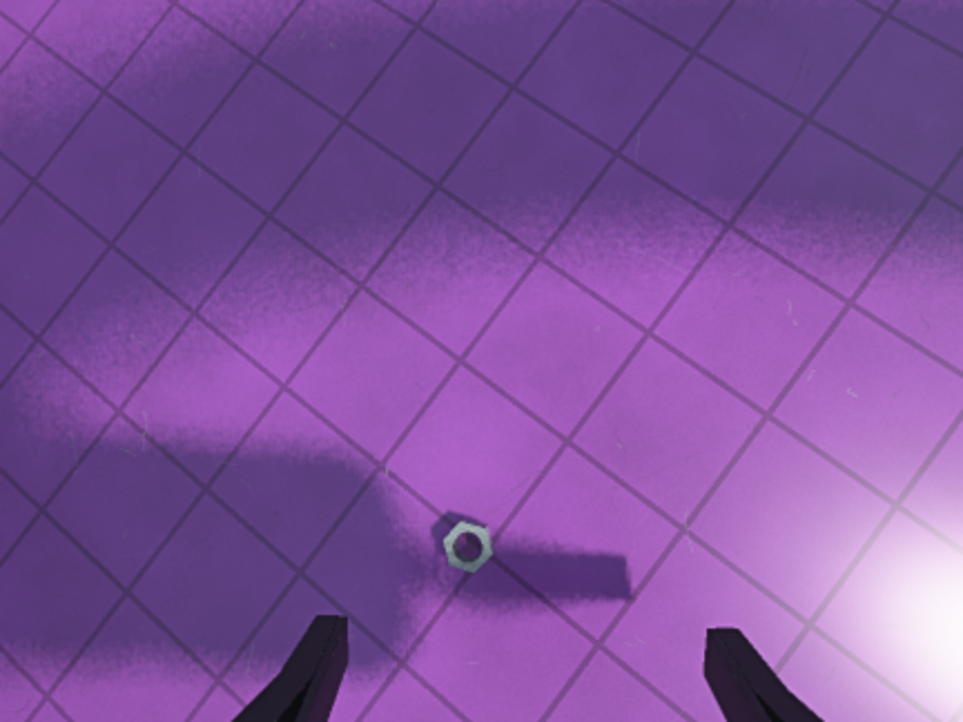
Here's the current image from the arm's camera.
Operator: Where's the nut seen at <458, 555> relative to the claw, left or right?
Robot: Looks like left.
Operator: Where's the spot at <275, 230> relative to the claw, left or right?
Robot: Looks like left.
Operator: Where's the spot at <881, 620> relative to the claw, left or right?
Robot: Looks like right.
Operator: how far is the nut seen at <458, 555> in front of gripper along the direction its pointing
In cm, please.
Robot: About 3.3 cm along the axis.
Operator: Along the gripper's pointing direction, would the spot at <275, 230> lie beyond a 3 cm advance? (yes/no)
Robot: yes
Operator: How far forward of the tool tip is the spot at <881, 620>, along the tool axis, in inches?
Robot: Approx. 0.9 in.
